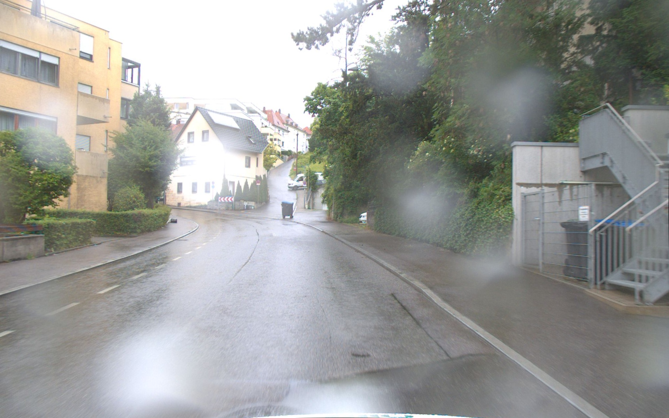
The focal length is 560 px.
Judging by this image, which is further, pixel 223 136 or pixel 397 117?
pixel 223 136

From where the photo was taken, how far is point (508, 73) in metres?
15.0

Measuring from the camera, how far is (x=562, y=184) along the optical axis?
13210mm

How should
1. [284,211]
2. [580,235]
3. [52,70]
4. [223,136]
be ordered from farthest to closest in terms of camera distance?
1. [223,136]
2. [284,211]
3. [52,70]
4. [580,235]

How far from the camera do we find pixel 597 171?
43.5 feet

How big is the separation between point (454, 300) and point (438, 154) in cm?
1136

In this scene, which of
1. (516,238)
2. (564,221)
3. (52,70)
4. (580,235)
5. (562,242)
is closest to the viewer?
(580,235)

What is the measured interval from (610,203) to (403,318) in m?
7.78

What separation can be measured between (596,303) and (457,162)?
1035 centimetres

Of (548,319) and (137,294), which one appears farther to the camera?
(137,294)

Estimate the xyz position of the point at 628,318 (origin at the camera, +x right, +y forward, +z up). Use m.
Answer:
(4.01, 7.81, -1.50)

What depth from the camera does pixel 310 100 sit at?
4335cm

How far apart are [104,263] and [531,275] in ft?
34.1

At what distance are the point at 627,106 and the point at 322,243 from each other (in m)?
11.9

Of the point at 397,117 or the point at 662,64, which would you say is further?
the point at 397,117

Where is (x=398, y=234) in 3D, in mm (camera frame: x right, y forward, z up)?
(2634, 25540, -1232)

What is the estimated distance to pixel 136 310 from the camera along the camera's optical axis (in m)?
8.30

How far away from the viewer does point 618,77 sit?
16.1 metres

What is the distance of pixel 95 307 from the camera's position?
27.4 feet

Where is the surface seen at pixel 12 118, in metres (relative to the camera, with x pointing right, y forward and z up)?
(-14.78, 25.38, 3.72)

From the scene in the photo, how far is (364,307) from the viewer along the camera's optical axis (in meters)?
8.78

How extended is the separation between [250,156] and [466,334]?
65.7 m

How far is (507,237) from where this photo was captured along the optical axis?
13.7 m
